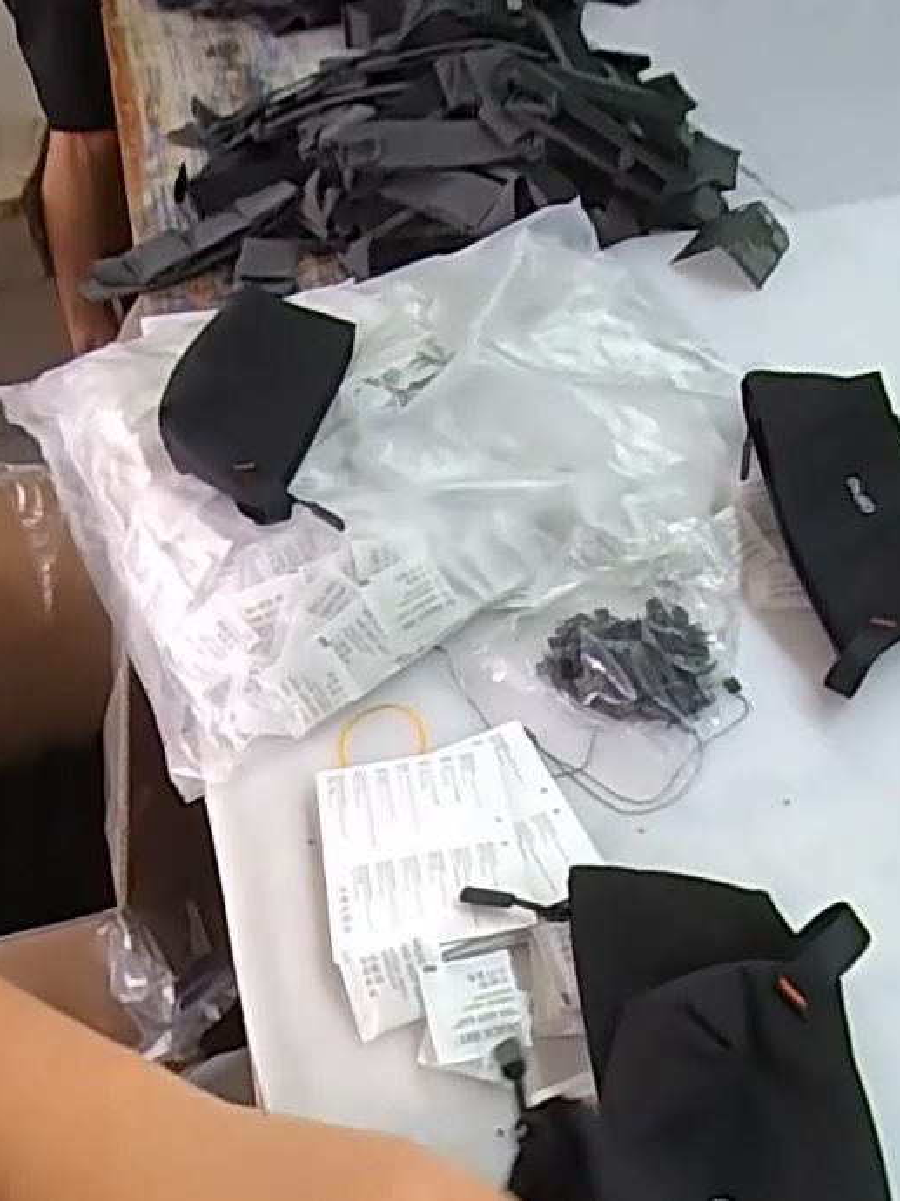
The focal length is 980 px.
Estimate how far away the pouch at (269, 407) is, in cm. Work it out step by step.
Edge pixels: (256, 287), (256, 524)
Actual span ≈ 14.5 cm
Span in the image = 524 - 287 = 237 px
Distance = focal length · actual span / span in the image = 980 · 14.5 / 237 = 60.0 cm
